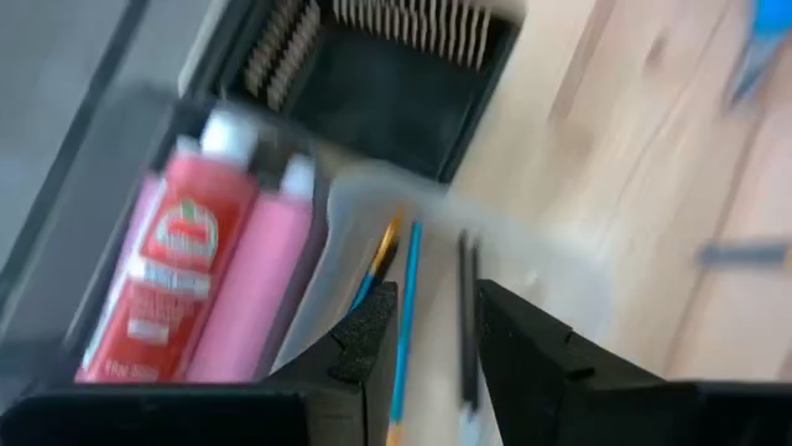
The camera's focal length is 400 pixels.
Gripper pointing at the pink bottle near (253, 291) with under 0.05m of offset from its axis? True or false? false
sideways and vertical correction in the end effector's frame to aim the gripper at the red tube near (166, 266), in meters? 0.129m to the left, 0.033m down
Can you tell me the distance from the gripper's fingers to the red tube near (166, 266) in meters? 0.158m
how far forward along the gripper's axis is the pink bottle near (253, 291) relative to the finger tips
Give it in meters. 0.102m
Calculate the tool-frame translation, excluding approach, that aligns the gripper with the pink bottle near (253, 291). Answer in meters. 0.093m to the left, 0.056m down
